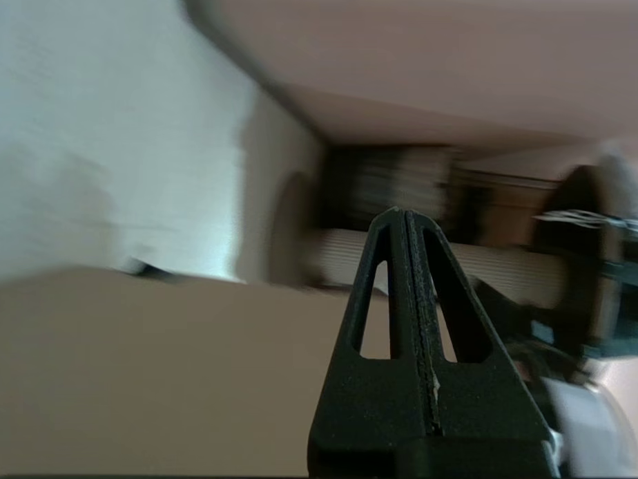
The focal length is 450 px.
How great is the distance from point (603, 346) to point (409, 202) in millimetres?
541

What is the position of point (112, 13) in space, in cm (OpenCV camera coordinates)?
(-21.9, -24.1, 50.3)

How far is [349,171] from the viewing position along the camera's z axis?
1.17 meters

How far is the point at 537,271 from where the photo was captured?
0.98 m

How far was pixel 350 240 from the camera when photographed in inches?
42.84

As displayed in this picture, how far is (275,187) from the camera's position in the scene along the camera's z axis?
3.133 feet

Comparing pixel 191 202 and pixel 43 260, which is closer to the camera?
pixel 43 260

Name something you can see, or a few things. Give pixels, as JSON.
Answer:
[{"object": "cardboard", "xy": [95, 377]}]

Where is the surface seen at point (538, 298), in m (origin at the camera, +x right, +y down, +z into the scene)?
(0.497, 0.133, 0.968)

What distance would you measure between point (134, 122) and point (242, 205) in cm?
30.2

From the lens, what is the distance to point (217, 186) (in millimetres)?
748

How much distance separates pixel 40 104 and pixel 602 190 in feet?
3.08

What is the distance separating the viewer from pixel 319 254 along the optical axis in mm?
1100

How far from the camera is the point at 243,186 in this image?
82.6 centimetres

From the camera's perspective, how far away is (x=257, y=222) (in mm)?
901

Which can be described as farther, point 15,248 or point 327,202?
point 327,202

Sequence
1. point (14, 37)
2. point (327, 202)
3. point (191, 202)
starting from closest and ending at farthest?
point (14, 37), point (191, 202), point (327, 202)

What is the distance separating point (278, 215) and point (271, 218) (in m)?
0.04
